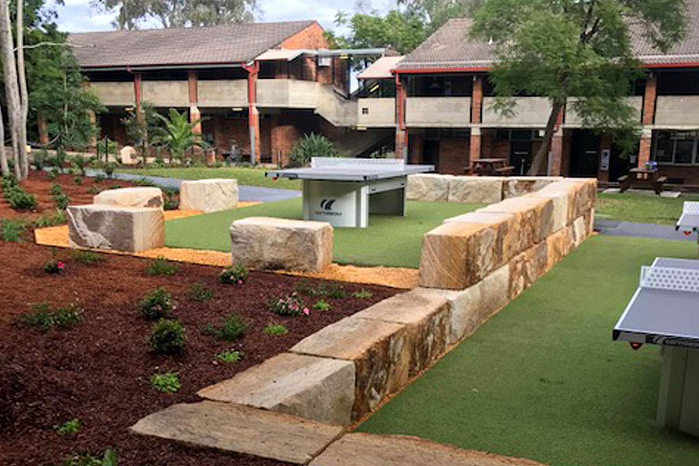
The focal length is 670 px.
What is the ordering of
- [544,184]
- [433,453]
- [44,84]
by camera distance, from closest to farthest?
[433,453] → [544,184] → [44,84]

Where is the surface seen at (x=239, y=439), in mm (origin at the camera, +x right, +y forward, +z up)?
(-519, 3156, -976)

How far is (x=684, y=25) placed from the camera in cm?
1927

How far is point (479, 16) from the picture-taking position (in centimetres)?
2050

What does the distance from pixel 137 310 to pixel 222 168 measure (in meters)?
20.4

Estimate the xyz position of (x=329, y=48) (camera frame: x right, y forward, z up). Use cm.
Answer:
(-111, 3672, 1014)

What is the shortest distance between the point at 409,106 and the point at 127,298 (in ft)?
74.5

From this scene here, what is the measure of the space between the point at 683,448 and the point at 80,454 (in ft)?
11.5

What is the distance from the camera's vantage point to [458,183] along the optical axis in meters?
15.9

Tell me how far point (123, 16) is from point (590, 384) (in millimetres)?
58210

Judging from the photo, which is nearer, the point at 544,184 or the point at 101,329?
the point at 101,329

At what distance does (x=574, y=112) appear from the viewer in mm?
24922

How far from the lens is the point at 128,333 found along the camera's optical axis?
528cm

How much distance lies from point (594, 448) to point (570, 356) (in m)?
1.88

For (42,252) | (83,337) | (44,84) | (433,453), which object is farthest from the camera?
(44,84)

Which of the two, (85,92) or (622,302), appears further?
(85,92)

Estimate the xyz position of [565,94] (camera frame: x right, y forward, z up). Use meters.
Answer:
(6.28, 19.39, 4.02)

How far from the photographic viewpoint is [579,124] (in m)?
24.9

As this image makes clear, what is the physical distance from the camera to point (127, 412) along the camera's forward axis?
3.76 metres

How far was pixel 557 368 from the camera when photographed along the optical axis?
5629 millimetres

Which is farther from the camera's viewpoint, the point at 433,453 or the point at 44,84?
the point at 44,84

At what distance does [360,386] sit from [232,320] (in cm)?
148

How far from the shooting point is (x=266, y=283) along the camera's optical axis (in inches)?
285
